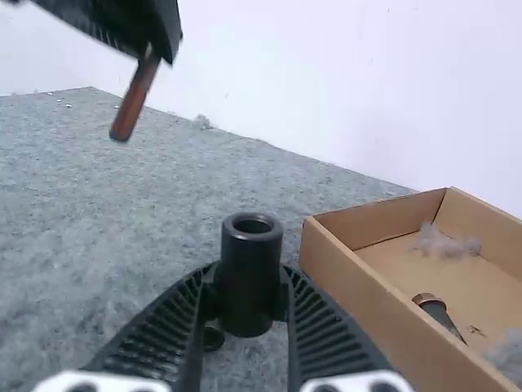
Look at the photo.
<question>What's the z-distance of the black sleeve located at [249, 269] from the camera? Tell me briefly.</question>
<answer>The black sleeve located at [249, 269] sits about 11.0 centimeters away.</answer>
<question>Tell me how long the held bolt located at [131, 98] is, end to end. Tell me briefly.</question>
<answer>I'd say 4.4 centimeters.</answer>
